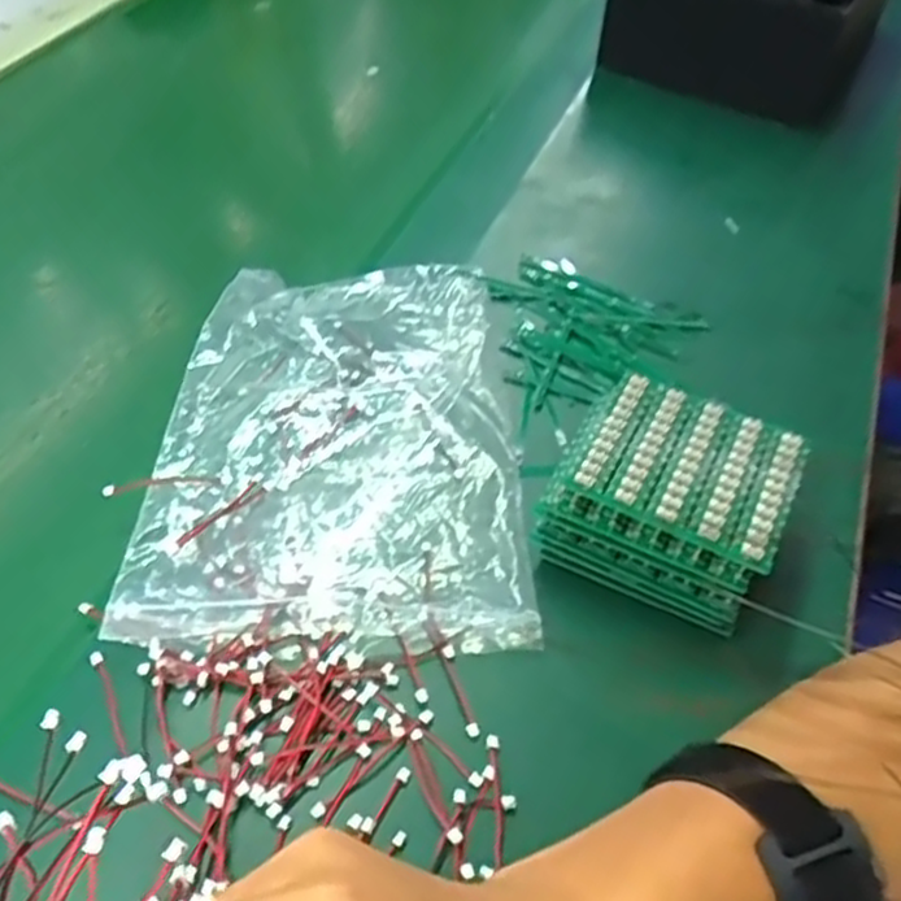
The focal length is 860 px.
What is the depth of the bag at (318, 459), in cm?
42.8
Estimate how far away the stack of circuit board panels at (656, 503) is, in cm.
38.2
